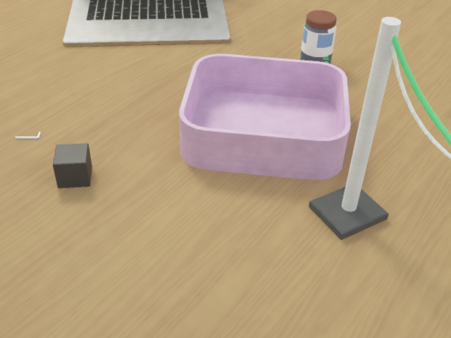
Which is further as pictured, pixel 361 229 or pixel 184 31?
pixel 184 31

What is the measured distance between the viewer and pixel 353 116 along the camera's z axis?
1.008 m

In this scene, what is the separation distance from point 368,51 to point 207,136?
0.506 meters

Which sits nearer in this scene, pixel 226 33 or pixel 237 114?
pixel 237 114

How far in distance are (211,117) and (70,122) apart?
0.782 ft

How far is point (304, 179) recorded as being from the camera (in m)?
0.877

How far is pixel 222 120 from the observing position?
0.983 meters

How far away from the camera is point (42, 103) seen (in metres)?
1.013

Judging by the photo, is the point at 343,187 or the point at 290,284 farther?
the point at 343,187

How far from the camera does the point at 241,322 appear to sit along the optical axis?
2.226 ft

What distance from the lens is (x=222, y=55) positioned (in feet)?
3.311

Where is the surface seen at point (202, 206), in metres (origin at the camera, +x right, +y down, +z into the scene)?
(-0.033, 0.054, 0.826)

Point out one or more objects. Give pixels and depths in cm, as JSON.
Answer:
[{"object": "laptop", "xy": [146, 22], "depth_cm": 123.5}, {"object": "jar", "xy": [318, 36], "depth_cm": 106.8}]

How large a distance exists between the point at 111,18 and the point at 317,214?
691mm

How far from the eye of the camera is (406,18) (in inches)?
51.57

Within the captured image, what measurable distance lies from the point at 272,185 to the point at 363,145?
0.590ft

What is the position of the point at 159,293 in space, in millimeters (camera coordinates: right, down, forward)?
(-81, 153, 708)

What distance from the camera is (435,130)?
0.982m
